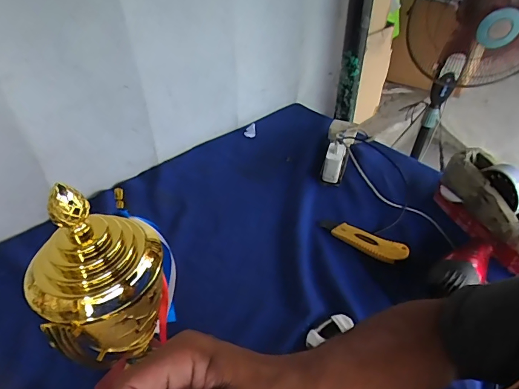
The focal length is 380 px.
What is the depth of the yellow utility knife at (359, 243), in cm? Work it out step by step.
Opposite edges: (320, 224), (408, 256)
Real span across the line of sight: about 15.2 cm
Span in the image = sqrt((408 - 320)^2 + (256 - 224)^2) = 94 px
Distance from the camera = focal length * real span / span in the image = 380 * 15.2 / 94 = 61.4 cm
